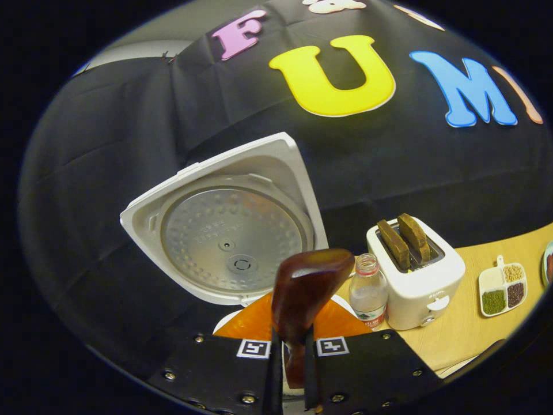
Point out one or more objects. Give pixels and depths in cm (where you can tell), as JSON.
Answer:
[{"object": "white toaster", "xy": [419, 282], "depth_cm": 16.6}, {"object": "lid", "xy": [226, 230], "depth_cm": 18.7}, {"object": "clear bottle", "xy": [367, 291]}, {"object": "small plate", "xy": [551, 265]}, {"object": "dark brown bowl", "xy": [306, 285], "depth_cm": 6.8}]

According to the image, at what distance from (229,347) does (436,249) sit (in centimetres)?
30.2

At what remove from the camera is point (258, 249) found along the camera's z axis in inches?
7.93

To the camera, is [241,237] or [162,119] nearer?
[241,237]

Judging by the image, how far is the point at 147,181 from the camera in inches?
27.11

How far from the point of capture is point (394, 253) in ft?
0.780

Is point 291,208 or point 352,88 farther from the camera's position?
point 352,88

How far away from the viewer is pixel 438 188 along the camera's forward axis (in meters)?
0.350

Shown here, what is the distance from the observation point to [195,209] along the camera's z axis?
171mm

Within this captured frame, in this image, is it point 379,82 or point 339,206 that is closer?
point 379,82

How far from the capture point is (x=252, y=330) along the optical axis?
8.2cm

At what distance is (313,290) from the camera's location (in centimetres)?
6.9

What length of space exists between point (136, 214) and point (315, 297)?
0.191m

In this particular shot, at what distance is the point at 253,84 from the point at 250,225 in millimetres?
543

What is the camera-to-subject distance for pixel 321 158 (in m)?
0.480

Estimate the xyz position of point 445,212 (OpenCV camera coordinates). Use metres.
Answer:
(0.466, 0.012, 0.355)

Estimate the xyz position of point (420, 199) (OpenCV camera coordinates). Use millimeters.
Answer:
(383, -27, 387)

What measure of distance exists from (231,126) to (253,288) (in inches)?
22.27
